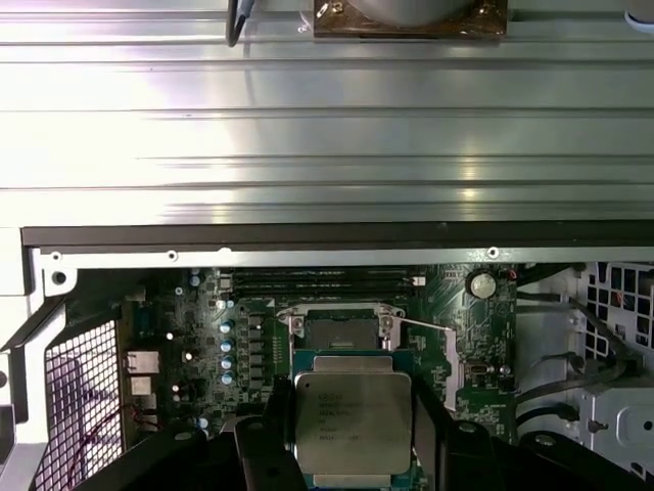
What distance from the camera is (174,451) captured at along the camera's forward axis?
0.096 meters

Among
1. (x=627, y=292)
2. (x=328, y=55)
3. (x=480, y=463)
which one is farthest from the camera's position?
(x=328, y=55)

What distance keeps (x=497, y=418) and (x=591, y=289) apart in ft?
0.430

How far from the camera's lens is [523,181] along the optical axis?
342 millimetres

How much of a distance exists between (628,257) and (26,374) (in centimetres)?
28.2

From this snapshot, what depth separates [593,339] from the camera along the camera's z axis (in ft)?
1.071

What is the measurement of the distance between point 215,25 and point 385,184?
19.2 centimetres

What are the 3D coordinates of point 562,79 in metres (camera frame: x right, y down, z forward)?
(0.199, -0.146, 0.336)

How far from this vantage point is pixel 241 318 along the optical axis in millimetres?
324

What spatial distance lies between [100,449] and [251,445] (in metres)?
0.218

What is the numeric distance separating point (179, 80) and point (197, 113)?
1.21 inches

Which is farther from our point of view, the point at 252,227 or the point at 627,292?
the point at 627,292

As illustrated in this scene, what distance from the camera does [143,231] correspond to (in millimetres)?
171

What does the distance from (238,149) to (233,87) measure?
0.051 meters

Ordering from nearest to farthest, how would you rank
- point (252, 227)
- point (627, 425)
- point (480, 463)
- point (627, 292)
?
1. point (480, 463)
2. point (252, 227)
3. point (627, 425)
4. point (627, 292)

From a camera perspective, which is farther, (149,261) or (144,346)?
(144,346)

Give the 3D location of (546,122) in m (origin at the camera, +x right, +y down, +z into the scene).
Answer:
(0.187, -0.111, 0.339)

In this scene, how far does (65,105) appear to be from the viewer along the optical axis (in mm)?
333

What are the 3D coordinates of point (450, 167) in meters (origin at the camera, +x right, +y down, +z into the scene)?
(0.105, -0.072, 0.341)

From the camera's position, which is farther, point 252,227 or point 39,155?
point 39,155

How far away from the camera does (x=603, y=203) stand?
1.131 feet

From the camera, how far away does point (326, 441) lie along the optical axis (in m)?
0.149

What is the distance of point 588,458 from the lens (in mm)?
97
